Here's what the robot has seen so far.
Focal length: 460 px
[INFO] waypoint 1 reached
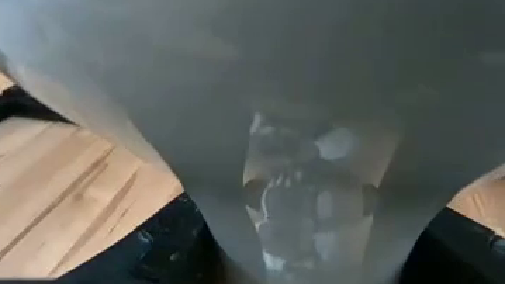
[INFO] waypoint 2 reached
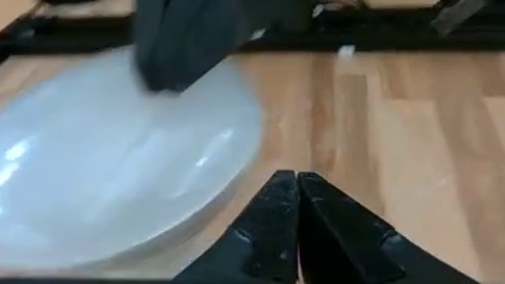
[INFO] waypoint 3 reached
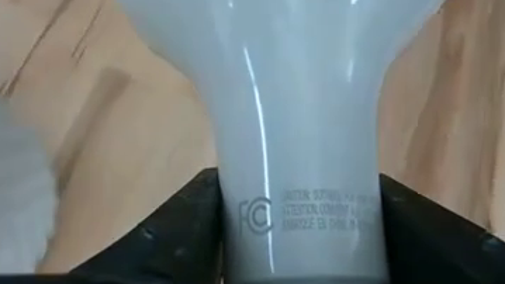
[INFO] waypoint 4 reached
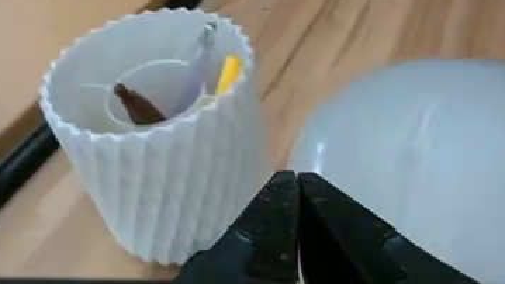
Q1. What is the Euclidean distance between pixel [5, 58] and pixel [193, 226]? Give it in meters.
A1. Just about 0.376 meters.

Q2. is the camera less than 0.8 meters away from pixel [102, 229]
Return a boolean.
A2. True

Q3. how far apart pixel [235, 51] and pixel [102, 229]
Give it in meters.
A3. roughly 0.169 meters

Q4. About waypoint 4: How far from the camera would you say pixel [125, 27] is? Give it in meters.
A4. That's 0.283 meters.

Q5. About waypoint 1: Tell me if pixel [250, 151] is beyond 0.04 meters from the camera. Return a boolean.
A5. True

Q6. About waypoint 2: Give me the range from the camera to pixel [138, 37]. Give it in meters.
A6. Estimated at 0.118 meters.

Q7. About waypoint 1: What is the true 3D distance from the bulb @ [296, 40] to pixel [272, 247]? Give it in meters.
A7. It's about 0.037 meters.

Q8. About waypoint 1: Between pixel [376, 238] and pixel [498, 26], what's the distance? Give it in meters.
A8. They're about 0.037 meters apart.

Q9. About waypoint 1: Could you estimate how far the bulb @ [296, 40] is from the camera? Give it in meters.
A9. 0.050 meters from the camera.

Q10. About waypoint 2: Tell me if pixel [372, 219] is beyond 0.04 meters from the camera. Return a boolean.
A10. True

